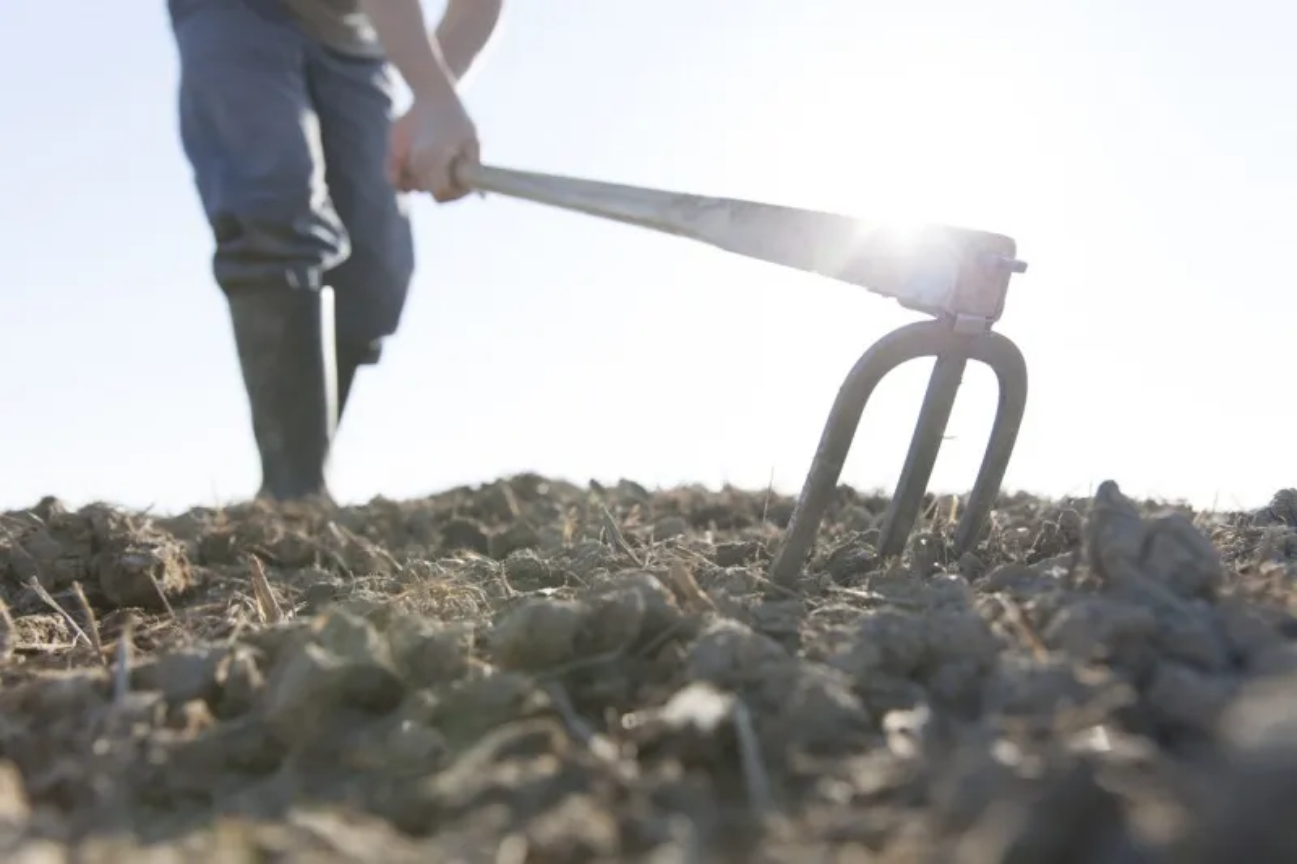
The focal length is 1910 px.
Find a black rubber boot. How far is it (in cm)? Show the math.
Pixel: (289, 384)
Endpoints: (279, 287), (299, 500)
Size in pixels = sqrt((299 - 279)**2 + (500 - 287)**2) = 214 px
Physical size ~ 32.0 cm
Distance = focal length * physical size / size in pixels = 1910 * 32.0 / 214 = 285.6 cm
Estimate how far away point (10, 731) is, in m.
1.479
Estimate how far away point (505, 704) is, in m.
1.440
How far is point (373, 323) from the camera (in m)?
3.228
